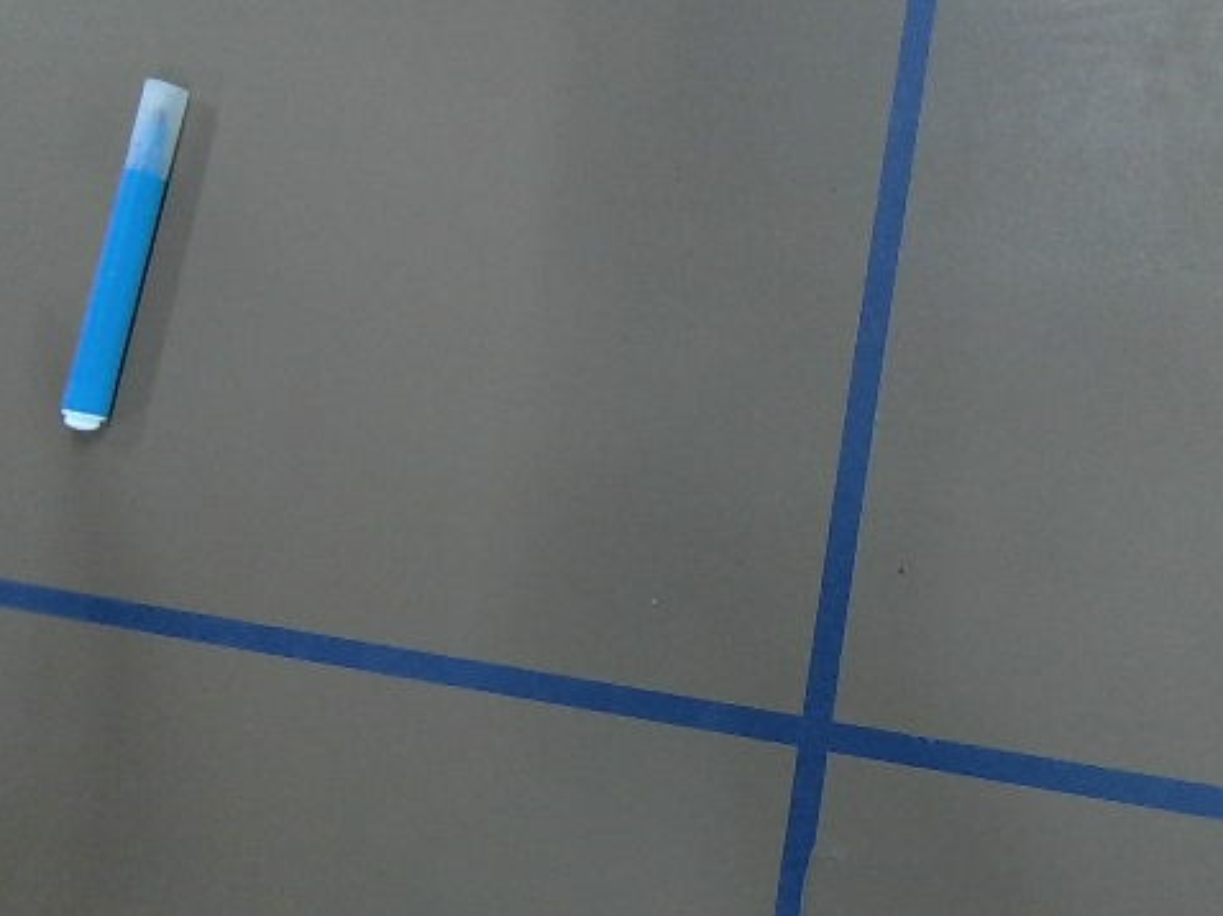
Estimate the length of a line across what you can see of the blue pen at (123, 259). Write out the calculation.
Actual size ≈ 13.3 cm
Edges: (81, 428), (167, 83)
Size in pixels = √((167 - 81)² + (428 - 83)²) = 356 px
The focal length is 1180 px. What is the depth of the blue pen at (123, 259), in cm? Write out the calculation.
Depth = focal length × actual size / size in pixels = 1180 × 13.3 / 356 = 44.1 cm
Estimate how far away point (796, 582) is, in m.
0.398
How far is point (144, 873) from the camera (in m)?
0.422
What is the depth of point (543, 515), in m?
0.415
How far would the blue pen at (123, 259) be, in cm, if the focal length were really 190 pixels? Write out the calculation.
Depth = focal length × actual size / size in pixels = 190 × 13.3 / 356 = 7.1 cm
